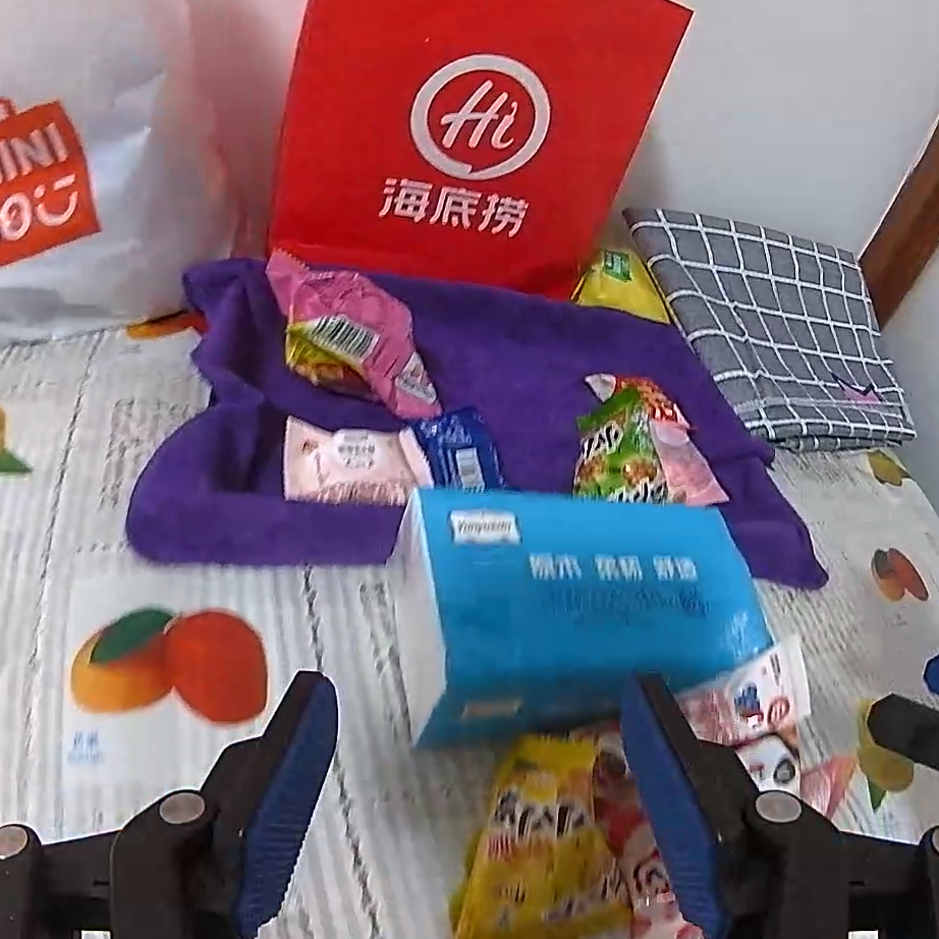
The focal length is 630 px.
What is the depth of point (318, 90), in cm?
28.1
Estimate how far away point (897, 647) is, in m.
0.362
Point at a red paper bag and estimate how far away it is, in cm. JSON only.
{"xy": [476, 83], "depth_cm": 29.8}
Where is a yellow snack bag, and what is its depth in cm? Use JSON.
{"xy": [617, 280], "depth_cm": 46.5}
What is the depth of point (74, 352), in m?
0.314
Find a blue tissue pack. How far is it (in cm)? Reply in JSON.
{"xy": [527, 602], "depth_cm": 22.4}
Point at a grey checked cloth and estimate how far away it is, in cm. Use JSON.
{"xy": [775, 313], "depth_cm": 52.3}
